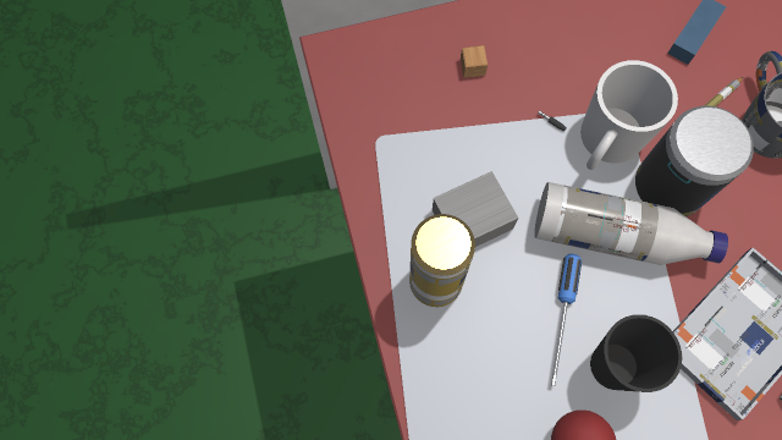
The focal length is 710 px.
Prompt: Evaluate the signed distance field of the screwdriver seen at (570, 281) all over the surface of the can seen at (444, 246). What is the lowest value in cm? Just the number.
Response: 9

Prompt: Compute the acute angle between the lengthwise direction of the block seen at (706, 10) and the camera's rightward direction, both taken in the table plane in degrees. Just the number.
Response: 55

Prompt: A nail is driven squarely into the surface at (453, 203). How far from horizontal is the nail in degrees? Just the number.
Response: 90

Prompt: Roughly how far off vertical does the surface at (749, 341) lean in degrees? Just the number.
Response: 90

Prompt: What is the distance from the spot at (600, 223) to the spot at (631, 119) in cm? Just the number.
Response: 15

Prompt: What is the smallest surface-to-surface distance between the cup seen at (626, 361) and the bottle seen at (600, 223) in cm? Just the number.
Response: 7

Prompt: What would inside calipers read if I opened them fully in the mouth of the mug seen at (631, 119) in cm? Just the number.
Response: 7

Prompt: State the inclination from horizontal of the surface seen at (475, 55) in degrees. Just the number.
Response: 0

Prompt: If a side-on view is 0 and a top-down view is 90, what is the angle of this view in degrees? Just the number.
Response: 71

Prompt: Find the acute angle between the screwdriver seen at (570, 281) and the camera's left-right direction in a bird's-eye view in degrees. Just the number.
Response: 77

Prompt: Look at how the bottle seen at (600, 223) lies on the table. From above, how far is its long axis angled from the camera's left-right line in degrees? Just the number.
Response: 13

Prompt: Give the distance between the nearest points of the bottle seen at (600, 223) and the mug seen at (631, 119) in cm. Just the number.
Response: 2

